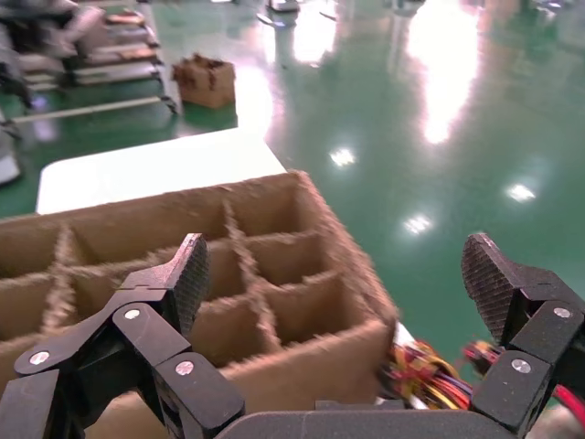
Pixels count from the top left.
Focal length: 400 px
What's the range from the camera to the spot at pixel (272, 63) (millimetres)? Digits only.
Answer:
3853
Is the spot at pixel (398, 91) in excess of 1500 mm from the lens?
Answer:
yes
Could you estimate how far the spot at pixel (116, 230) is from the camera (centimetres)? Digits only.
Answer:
49.1
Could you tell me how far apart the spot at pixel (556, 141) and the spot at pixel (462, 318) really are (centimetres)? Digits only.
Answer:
180.2
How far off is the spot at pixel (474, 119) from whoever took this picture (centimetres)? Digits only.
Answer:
287.3
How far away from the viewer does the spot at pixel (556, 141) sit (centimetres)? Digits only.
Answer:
260.6
